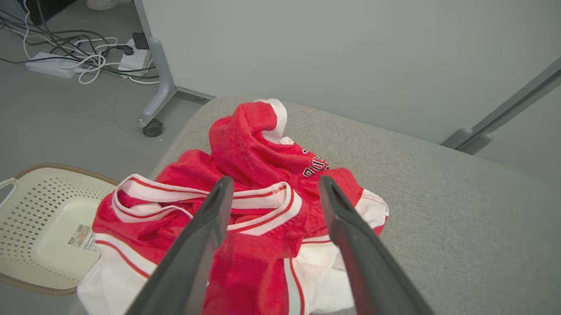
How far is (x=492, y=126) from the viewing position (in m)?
0.554

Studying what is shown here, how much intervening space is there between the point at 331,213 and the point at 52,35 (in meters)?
1.355

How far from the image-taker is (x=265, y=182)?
0.640 feet

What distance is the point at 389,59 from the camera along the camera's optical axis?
483 mm

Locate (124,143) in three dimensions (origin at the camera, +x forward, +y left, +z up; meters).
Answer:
(0.649, 0.466, 0.027)

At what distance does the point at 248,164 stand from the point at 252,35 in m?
0.441

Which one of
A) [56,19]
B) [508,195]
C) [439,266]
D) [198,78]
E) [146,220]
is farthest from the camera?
[56,19]

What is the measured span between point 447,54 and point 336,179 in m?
0.431

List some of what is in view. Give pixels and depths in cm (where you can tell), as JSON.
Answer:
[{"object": "perforated cream basket", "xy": [26, 210]}, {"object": "floor", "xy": [65, 114], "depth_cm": 67.4}]

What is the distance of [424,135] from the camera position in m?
0.634

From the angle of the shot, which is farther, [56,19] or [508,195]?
[56,19]

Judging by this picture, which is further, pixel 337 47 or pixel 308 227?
pixel 337 47

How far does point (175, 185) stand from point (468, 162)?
44.7 cm

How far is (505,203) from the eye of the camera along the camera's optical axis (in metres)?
0.307

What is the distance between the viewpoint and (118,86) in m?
0.760

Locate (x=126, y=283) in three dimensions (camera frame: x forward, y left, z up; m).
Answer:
(0.163, 0.118, -0.103)

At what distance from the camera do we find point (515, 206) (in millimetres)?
306

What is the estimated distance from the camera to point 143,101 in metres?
0.741
